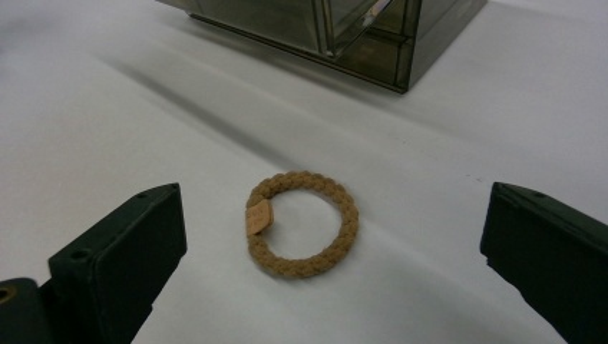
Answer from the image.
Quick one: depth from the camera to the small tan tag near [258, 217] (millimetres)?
approximately 146 mm
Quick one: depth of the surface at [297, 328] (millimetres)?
approximately 125 mm
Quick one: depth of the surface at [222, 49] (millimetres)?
approximately 260 mm
